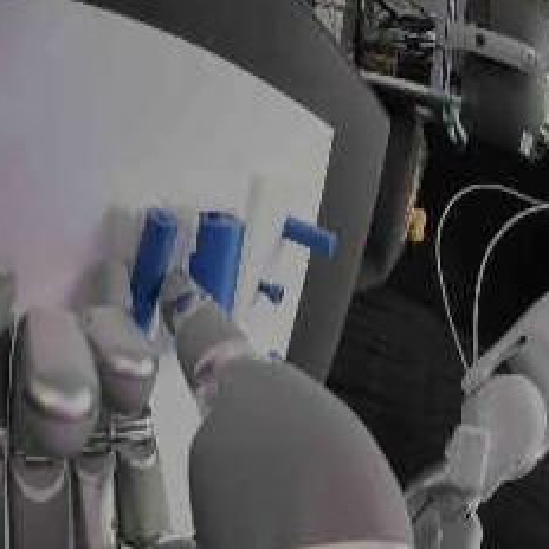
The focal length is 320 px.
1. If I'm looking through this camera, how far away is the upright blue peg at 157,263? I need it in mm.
133
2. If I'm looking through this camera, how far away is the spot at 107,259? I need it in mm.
127
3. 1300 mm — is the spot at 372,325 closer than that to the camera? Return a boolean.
False
